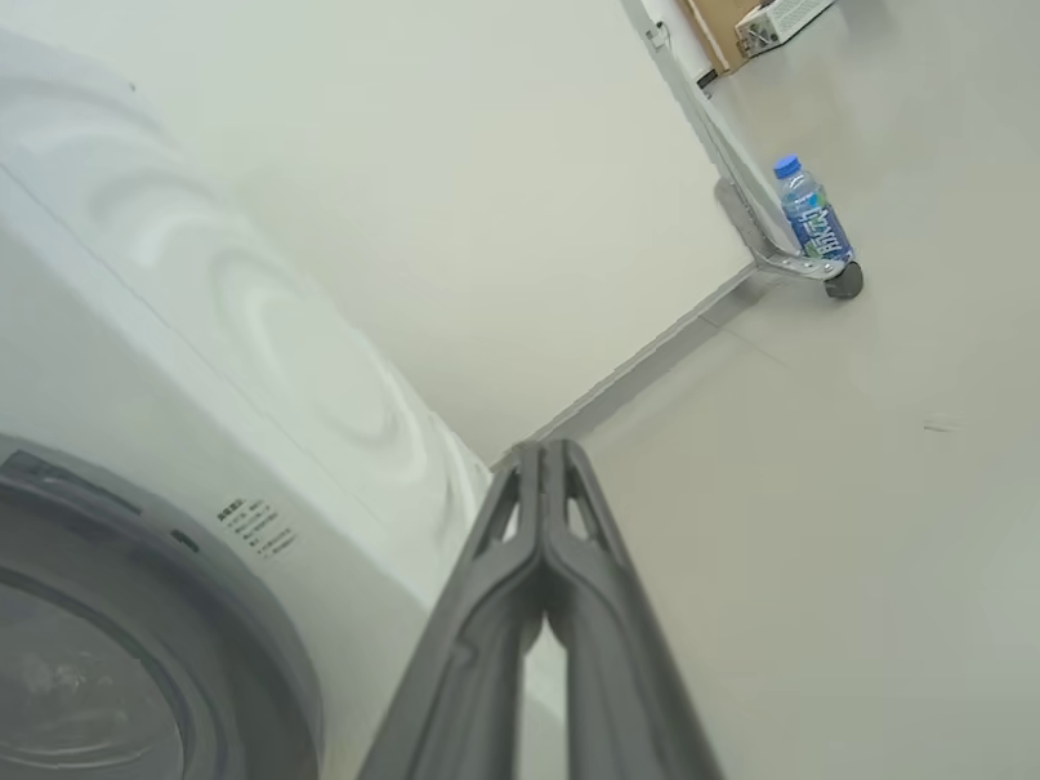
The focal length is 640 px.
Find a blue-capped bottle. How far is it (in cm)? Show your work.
Pixel: (807, 208)
Endpoints: (783, 157), (849, 297)
Size in pixels = sqrt((849 - 783)**2 + (297 - 157)**2) = 155 px
Real size ~ 24.4 cm
Distance from the camera = focal length * real size / size in pixels = 640 * 24.4 / 155 = 100.7 cm
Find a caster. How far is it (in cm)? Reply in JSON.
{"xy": [842, 285], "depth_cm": 97.6}
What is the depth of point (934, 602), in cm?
56.4
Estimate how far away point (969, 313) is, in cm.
79.8
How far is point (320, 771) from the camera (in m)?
0.471
